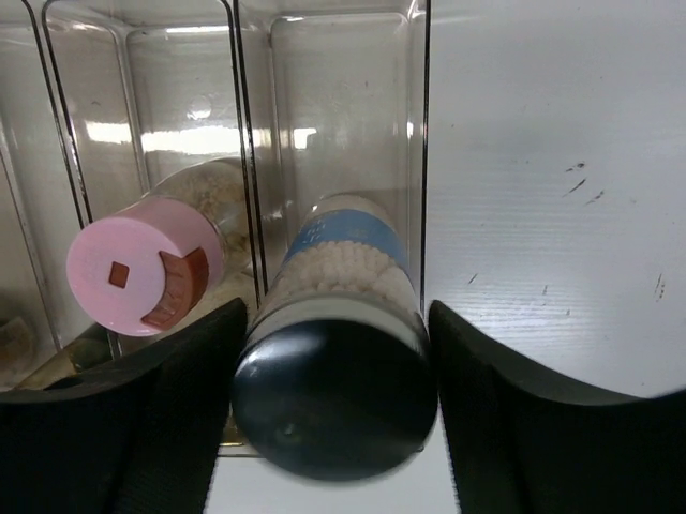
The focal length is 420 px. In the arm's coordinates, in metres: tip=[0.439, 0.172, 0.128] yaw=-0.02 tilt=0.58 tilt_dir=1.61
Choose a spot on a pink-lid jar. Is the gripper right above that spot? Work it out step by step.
Pink-lid jar: at (145, 273)
Spot straight below the gripper: (336, 307)
Offset right in the picture ≈ -0.068 m
Offset up in the picture ≈ 0.012 m
Picture right, in the arm's axes = (cos(yaw), sin(yaw)) = (cos(-0.02), sin(-0.02)) = (1.000, -0.020)
Picture up, in the arm's axes = (-sin(yaw), cos(yaw)) = (0.020, 1.000)
Move = offset right · picture right + offset up · picture up = -0.068 · (1.000, -0.020) + 0.012 · (0.020, 1.000) = (-0.068, 0.013) m
New position = tip + move = (0.439, 0.172) + (-0.068, 0.013) = (0.371, 0.185) m
Distance to move = √((-0.068)² + 0.013²) = 0.069 m
Lined up (within 0.02 m)? 0.069 ≥ 0.02, so no
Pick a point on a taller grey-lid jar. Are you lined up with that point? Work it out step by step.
Taller grey-lid jar: at (338, 284)
Spot straight below the gripper: (336, 307)
Offset right in the picture ≈ 0.003 m
Offset up in the picture ≈ 0.017 m
Picture right, in the arm's axes = (cos(yaw), sin(yaw)) = (cos(-0.02), sin(-0.02)) = (1.000, -0.020)
Picture up, in the arm's axes = (-sin(yaw), cos(yaw)) = (0.020, 1.000)
Move = offset right · picture right + offset up · picture up = 0.003 · (1.000, -0.020) + 0.017 · (0.020, 1.000) = (0.003, 0.017) m
New position = tip + move = (0.439, 0.172) + (0.003, 0.017) = (0.442, 0.189) m
Distance to move = √(0.003² + 0.017²) = 0.017 m
Lined up (within 0.02 m)? 0.017 < 0.02, so yes
